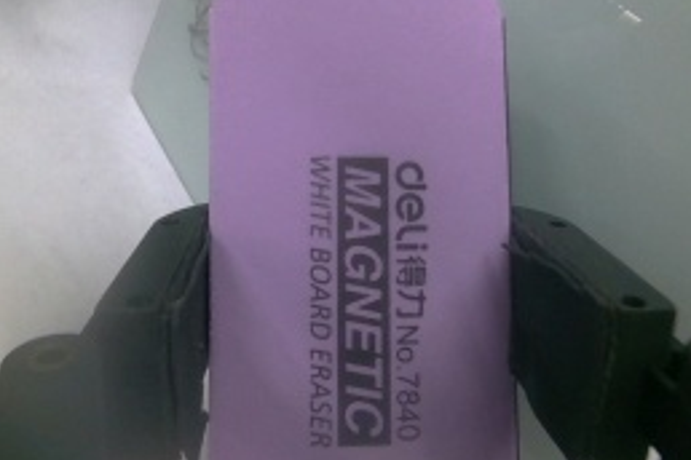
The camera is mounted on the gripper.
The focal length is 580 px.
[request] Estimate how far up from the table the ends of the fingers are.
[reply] The drop is 9.0 cm.
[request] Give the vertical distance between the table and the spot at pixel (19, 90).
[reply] Its height is 0.0 cm.
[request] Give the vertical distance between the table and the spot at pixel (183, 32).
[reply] It's 4.2 cm up.
